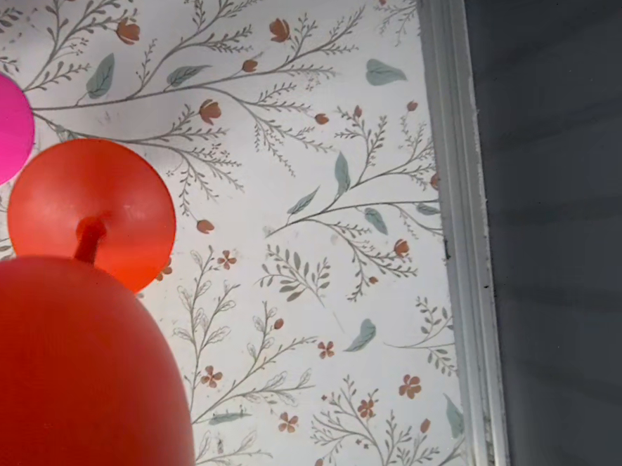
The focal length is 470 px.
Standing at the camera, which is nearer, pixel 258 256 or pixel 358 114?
pixel 258 256

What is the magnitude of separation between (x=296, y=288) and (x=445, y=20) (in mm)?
238

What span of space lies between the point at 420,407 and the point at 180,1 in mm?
319

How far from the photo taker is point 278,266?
0.33 meters

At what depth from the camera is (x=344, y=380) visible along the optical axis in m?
0.35

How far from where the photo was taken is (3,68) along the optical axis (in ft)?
0.90

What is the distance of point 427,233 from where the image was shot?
14.72 inches

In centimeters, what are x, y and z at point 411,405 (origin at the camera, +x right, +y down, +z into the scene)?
(6.8, 11.8, 36.3)

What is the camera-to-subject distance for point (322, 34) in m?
0.35

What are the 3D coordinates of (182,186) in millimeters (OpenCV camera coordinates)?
(-89, -30, 313)

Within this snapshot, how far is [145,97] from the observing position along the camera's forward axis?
30.6cm

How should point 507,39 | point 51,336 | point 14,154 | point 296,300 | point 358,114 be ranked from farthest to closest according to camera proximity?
point 507,39 → point 358,114 → point 296,300 → point 14,154 → point 51,336

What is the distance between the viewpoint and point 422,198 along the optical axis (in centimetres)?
37.3

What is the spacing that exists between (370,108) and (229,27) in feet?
0.38

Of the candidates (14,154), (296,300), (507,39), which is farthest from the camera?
(507,39)

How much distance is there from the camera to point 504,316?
44.3 centimetres

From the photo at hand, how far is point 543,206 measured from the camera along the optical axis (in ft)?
1.30

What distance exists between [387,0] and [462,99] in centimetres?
11.3

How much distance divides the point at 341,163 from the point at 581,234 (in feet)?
0.54

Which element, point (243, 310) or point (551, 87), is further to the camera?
point (551, 87)

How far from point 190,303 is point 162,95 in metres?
0.13

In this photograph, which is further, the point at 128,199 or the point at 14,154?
the point at 14,154

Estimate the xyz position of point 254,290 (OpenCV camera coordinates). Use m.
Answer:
(-0.042, 0.038, 0.327)
